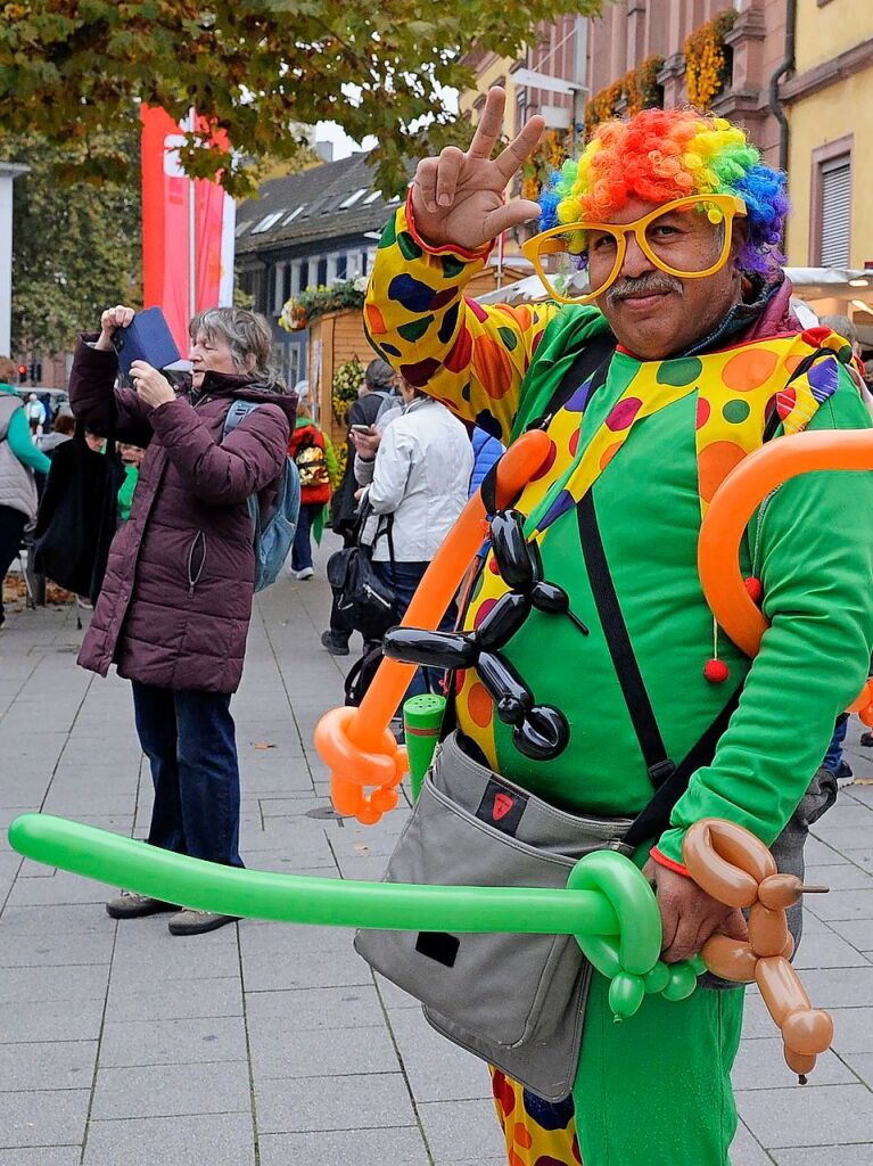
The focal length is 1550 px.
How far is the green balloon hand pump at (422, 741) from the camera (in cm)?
232.2
